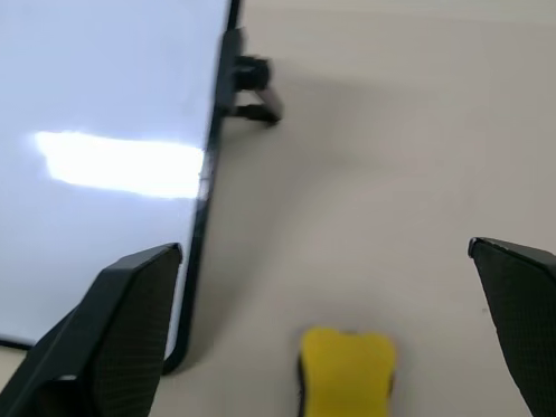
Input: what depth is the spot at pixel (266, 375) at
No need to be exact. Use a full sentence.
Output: The distance from the camera to the spot at pixel (266, 375) is 187 mm.
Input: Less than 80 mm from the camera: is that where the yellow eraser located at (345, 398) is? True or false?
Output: false
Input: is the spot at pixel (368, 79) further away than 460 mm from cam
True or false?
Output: false
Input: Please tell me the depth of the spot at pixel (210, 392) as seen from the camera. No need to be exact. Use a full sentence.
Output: In camera coordinates, the spot at pixel (210, 392) has a depth of 182 mm.
